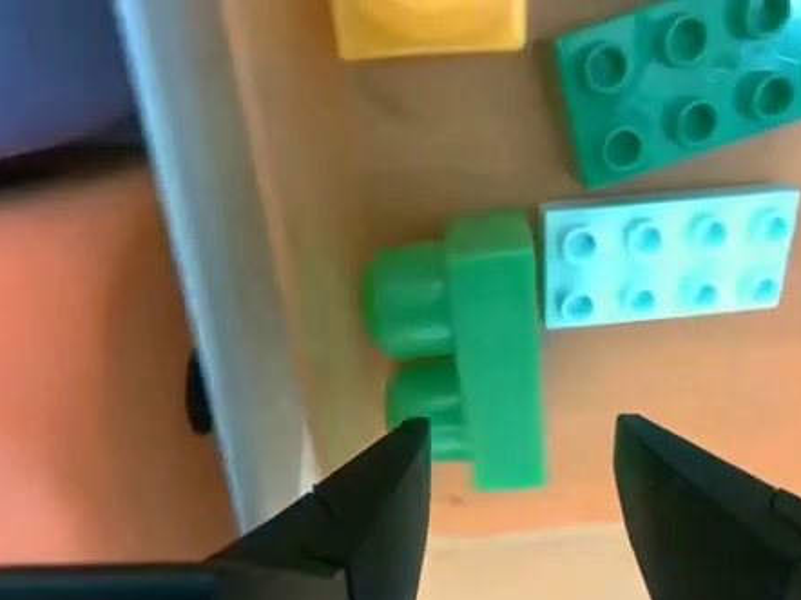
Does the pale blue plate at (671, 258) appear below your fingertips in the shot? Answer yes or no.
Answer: No
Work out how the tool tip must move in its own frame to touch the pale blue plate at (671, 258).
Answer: 4.0 cm right, 2.3 cm up, 4.6 cm forward
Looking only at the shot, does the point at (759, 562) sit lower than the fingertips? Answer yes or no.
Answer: Yes
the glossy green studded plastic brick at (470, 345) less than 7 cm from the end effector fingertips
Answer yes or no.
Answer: Yes
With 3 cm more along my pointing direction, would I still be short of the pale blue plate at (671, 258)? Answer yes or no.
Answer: Yes
